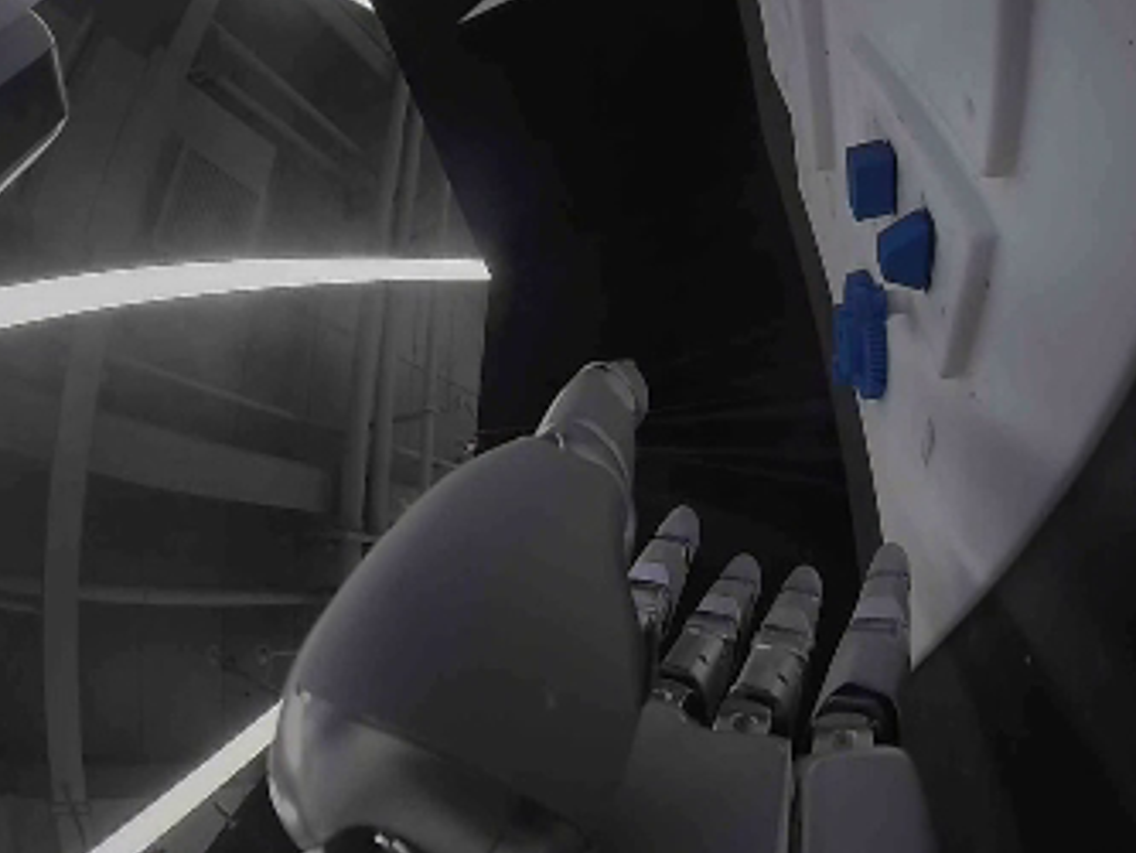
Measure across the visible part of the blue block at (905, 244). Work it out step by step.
Physical size ≈ 1.5 cm
Edge pixels: (905, 216), (905, 284)
Size in pixels = 284 − 216 = 68 px
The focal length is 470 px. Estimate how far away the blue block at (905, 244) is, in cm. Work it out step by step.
Depth = focal length × physical size / size in pixels = 470 × 1.5 / 68 = 10.4 cm
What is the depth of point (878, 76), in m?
0.113
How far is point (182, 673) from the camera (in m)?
1.870
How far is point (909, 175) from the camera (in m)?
0.105
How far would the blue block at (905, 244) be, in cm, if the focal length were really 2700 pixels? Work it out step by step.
Depth = focal length × physical size / size in pixels = 2700 × 1.5 / 68 = 59.6 cm
